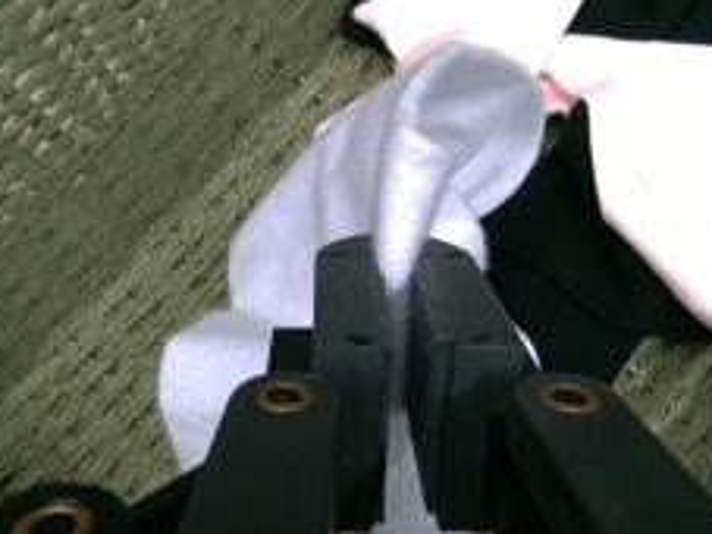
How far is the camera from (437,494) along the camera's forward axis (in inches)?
3.44

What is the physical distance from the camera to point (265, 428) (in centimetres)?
7.0

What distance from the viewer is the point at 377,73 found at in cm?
26.6

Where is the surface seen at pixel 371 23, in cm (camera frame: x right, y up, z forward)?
(0.5, 8.6, 24.6)

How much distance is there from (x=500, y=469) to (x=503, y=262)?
0.538 ft

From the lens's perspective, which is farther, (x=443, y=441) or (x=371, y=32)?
(x=371, y=32)

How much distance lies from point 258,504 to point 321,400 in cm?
1.8

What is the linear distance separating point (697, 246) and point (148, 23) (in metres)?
0.20

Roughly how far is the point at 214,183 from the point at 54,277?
0.226ft

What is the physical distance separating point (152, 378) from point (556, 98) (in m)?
0.17

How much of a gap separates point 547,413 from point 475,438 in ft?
0.05

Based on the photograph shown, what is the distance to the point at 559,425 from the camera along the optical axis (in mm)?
70

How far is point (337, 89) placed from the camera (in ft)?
0.87

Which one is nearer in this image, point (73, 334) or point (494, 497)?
point (494, 497)

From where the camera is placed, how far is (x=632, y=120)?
0.23m

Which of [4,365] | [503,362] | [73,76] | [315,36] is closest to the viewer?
[503,362]

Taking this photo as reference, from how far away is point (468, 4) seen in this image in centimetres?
25.0

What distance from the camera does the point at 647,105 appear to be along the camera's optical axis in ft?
0.77

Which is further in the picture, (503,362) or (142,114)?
(142,114)

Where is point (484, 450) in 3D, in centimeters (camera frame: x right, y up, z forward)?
(1.6, -2.3, 8.5)

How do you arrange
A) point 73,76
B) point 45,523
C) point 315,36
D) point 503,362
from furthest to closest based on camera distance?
point 315,36 > point 73,76 > point 503,362 > point 45,523

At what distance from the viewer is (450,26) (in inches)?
9.71

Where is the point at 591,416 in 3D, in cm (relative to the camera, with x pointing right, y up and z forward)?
(2.5, -1.6, 7.2)
